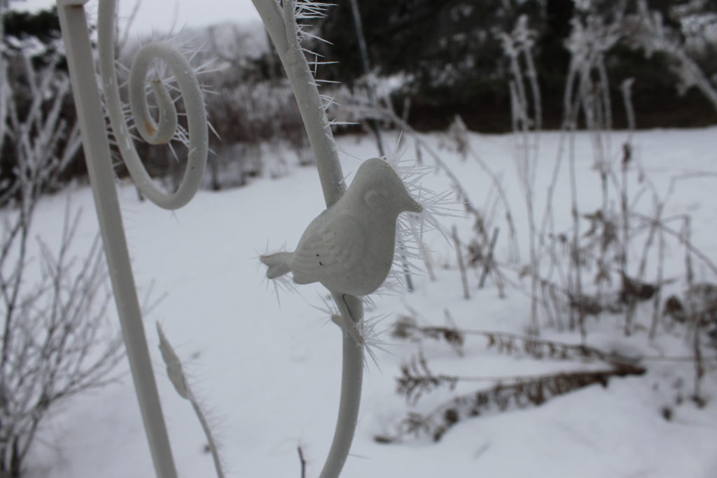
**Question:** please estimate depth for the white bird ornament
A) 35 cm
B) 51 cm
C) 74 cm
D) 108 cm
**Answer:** A

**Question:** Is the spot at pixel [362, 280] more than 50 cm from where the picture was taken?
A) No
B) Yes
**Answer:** A

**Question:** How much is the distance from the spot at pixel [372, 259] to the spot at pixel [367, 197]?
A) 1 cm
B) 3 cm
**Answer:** B

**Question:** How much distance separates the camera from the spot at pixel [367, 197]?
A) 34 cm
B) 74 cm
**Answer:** A

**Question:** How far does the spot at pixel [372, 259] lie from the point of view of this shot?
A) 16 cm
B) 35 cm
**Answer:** B

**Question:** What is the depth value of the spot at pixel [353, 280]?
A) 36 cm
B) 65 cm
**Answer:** A

